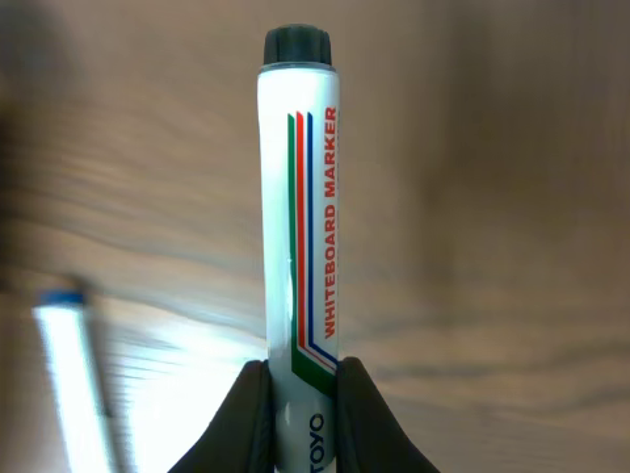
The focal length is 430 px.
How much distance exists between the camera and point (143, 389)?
0.22 m

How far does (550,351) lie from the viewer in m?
0.20

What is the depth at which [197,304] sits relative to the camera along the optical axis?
21.9 cm

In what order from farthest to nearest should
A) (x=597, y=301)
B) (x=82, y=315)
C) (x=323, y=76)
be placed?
(x=82, y=315) > (x=597, y=301) > (x=323, y=76)

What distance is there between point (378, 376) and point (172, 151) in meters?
0.15

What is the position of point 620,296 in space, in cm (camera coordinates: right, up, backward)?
(14.5, -2.8, -20.2)

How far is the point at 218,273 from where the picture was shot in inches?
8.57

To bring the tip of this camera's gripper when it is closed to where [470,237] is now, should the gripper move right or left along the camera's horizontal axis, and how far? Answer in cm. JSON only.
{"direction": "right", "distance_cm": 7.7}

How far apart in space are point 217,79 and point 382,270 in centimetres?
12.8

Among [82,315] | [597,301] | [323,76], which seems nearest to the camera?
[323,76]

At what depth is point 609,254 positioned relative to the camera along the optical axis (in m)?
0.20

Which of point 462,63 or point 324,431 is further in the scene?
point 462,63

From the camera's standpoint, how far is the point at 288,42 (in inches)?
2.82

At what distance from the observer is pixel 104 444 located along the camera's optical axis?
8.81 inches

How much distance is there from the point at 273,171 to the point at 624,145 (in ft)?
0.66

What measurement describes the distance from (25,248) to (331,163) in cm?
22.0

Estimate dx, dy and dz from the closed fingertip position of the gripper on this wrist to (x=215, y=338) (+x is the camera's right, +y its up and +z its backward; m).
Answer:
(-0.050, -0.018, -0.123)

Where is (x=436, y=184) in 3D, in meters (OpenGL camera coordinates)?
(0.059, 0.025, -0.209)

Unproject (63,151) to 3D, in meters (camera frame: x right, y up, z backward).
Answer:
(-0.134, 0.045, -0.223)

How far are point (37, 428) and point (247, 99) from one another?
20.9cm

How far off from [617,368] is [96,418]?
0.26m

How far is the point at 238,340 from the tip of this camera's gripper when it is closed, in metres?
0.13

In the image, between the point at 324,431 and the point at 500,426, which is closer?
the point at 324,431

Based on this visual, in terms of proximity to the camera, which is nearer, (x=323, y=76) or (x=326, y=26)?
(x=323, y=76)

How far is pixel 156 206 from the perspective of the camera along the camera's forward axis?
0.721 ft

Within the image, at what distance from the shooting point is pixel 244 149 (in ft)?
0.71

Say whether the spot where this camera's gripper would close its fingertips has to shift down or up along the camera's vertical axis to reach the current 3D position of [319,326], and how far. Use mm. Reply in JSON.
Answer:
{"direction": "up", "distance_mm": 18}
